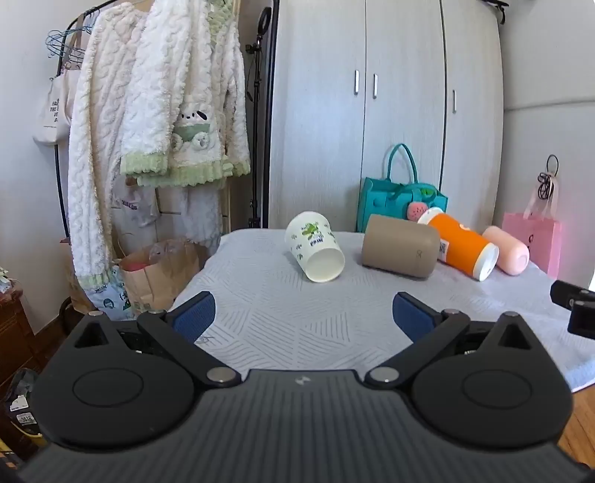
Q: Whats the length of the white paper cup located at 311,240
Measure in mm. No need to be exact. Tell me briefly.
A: Around 101 mm long.
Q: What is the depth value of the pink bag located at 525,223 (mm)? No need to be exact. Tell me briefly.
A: 801 mm or so.
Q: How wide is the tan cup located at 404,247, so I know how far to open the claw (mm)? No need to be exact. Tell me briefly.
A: Just about 74 mm.
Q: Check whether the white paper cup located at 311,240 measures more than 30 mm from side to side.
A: yes
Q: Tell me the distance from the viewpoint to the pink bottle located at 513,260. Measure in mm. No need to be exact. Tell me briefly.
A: It's about 360 mm away.
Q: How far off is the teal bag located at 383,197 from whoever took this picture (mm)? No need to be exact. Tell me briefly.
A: About 842 mm from the camera.
